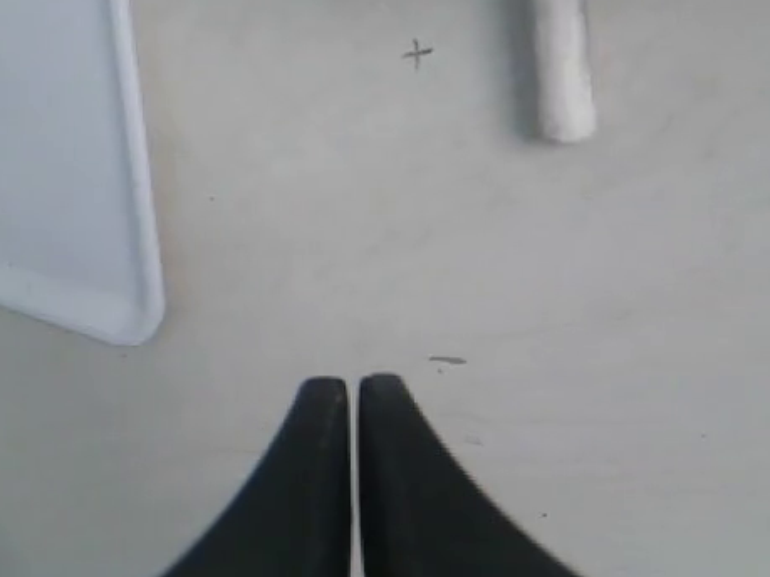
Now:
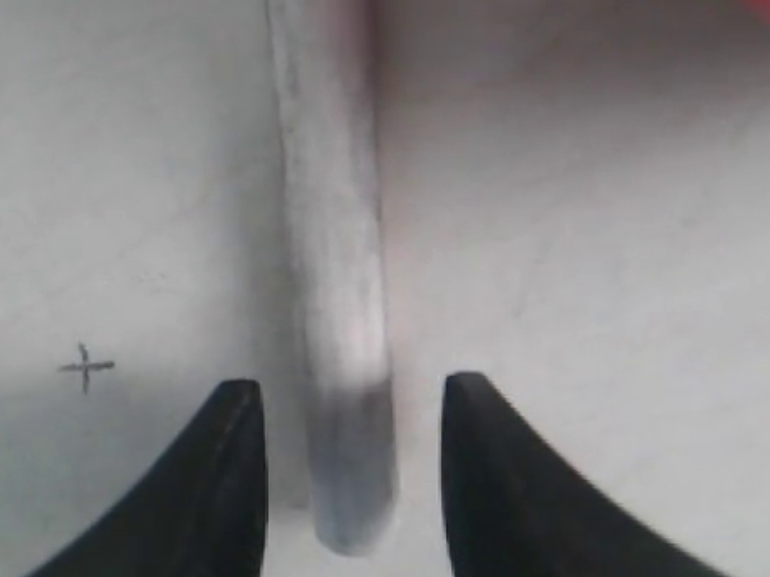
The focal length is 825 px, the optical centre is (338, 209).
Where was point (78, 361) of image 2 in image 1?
[412, 50]
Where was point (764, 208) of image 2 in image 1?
out of view
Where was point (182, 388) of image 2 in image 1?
[470, 63]
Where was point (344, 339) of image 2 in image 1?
[564, 15]
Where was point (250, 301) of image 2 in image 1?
[509, 0]
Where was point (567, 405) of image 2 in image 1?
[713, 52]
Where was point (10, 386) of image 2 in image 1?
[376, 69]
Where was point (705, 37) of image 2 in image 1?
out of view
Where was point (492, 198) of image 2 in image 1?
out of view
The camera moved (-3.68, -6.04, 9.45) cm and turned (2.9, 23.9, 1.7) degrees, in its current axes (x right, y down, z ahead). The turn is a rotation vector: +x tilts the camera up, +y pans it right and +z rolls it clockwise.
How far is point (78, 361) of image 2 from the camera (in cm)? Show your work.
Match in image 1: (412, 50)
Lens distortion: small
Without the rotation = (412, 50) rotated by (-2.9, -23.9, -1.7) degrees = (54, 89)
Shift in y = 89 − 361 = -272 px
Pixels from centre = 89 − 209 = -120 px
Depth = (focal length × move down − pixels from centre × move ahead) ÷ shift = (825 × (-6.04) − (-120) × 9.45) ÷ (-272) = (-4983 − (-1134)) ÷ (-272) = -3849 ÷ (-272) = 14.2 cm
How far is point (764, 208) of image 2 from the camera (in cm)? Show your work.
Match in image 1: out of view, so can't triangulate
Estimated depth ≈ 11.9 cm
